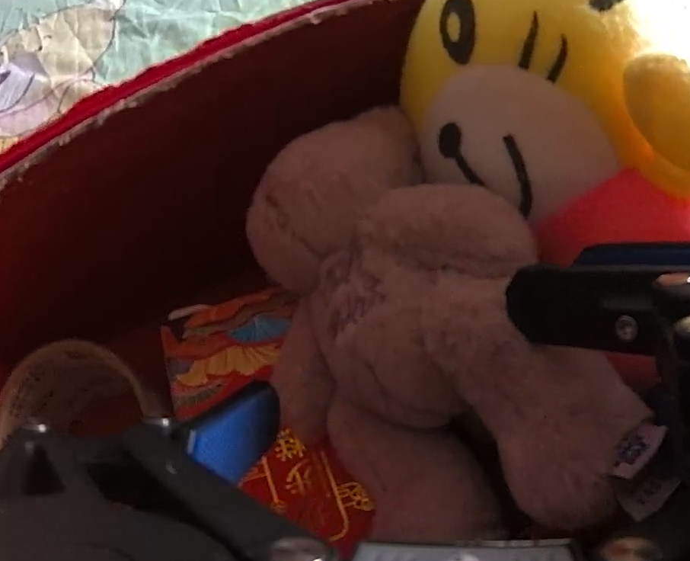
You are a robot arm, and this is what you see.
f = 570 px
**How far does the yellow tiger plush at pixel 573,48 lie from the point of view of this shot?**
0.123 m.

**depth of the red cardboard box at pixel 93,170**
0.178 m.

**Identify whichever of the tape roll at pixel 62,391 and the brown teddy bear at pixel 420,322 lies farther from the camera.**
The tape roll.

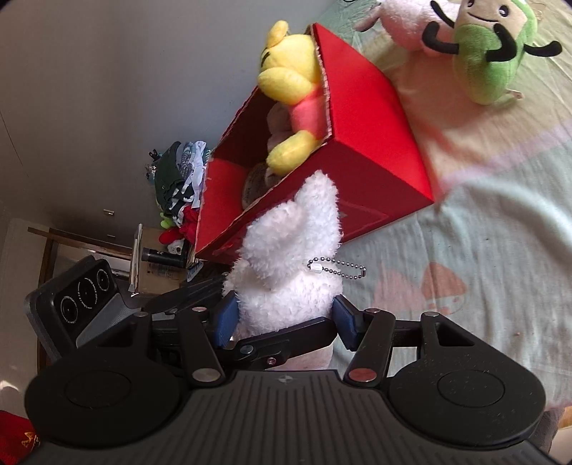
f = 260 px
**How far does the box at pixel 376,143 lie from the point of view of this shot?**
0.180 m.

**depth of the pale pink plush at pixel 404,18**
0.199 m.

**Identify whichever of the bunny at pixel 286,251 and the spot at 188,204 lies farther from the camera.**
The spot at 188,204.

